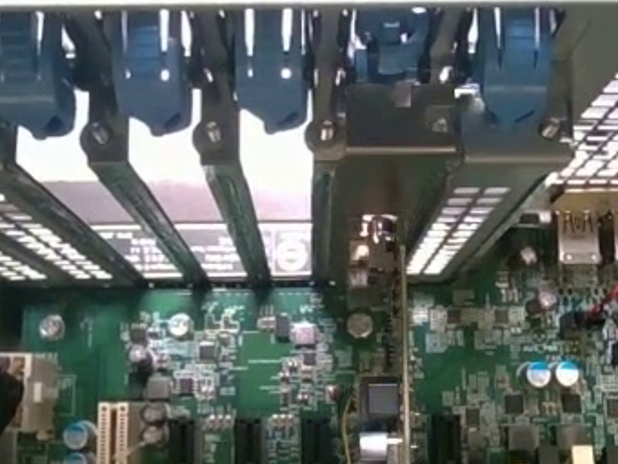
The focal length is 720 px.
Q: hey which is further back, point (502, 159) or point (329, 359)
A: Looks like point (329, 359).
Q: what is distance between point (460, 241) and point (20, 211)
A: Around 10.6cm, point to point.
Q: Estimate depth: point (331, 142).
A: 13.2cm from the camera.
